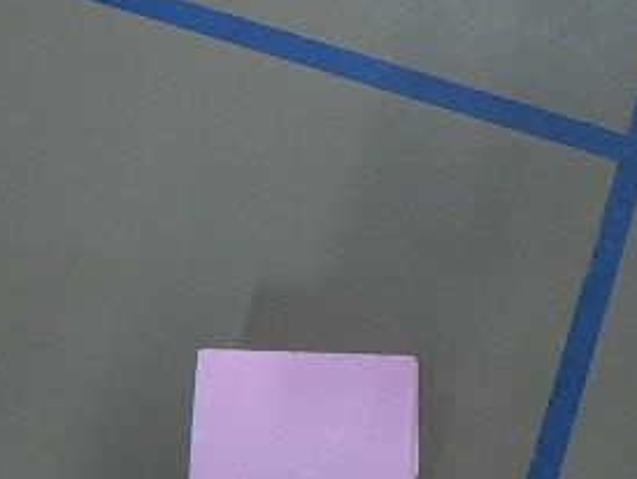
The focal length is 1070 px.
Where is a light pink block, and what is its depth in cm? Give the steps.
Pixel: (301, 438)
Edge pixels: (192, 469), (415, 475)
Apparent span = sqrt((415 - 192)^2 + (475 - 469)^2) = 223 px
Actual span: about 6.0 cm
Depth = focal length * actual span / apparent span = 1070 * 6.0 / 223 = 28.8 cm
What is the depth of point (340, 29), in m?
0.382
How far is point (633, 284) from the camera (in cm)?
36.8
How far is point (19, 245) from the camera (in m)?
0.362
